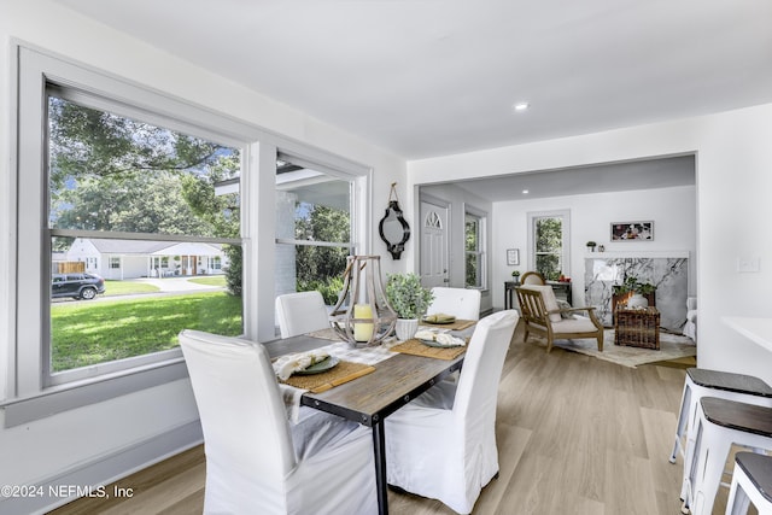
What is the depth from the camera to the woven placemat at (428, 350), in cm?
186.4
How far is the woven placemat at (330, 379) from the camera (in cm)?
146.5
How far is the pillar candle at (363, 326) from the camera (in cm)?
194.3
